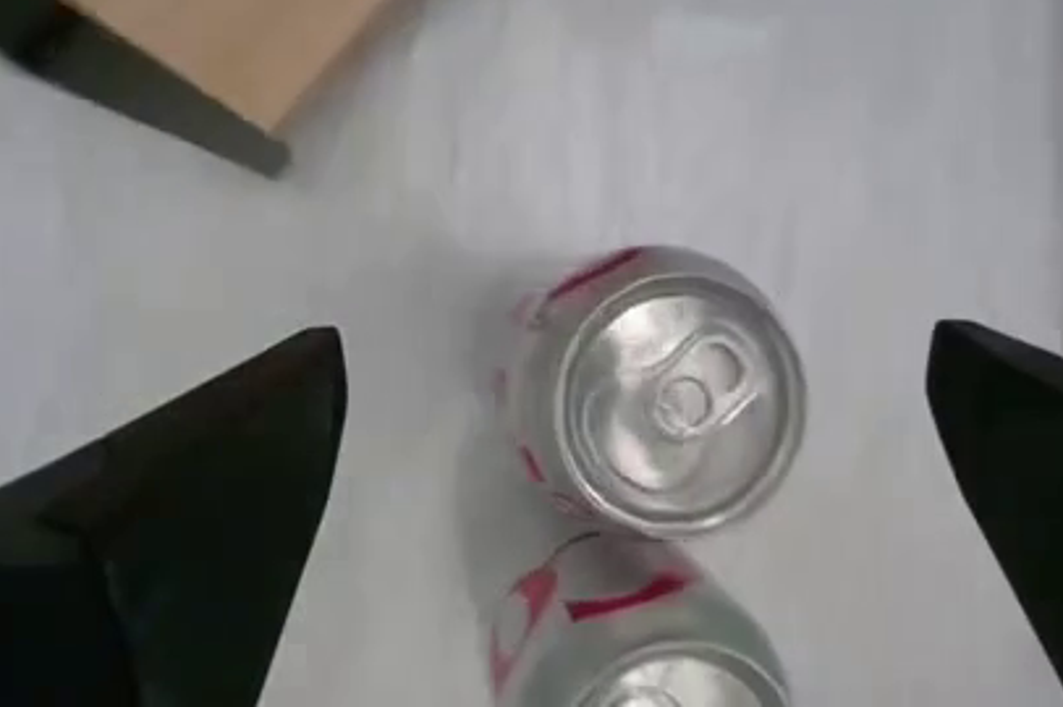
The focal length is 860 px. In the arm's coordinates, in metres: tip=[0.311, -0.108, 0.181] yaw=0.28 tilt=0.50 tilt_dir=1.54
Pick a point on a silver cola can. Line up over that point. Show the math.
Silver cola can: at (648, 388)
Going straight down, the gripper lands at: (540, 364)
Gap right in the image ≈ 0.022 m
Gap up in the image ≈ -0.004 m
Image right, in the arm's axes = (cos(yaw), sin(yaw)) = (cos(0.28), sin(0.28)) = (0.961, 0.276)
Image up, in the arm's axes = (-sin(yaw), cos(yaw)) = (-0.276, 0.961)
Move = gap right · image right + gap up · image up = 0.022 · (0.961, 0.276) + (-0.004) · (-0.276, 0.961) = (0.022, 0.002) m
Target = tip + move = (0.311, -0.108) + (0.022, 0.002) = (0.333, -0.106) m
Distance to move = √(0.022² + 0.002²) = 0.022 m
Lined up to begin with (within 0.02 m)? 0.022 ≥ 0.02, so no
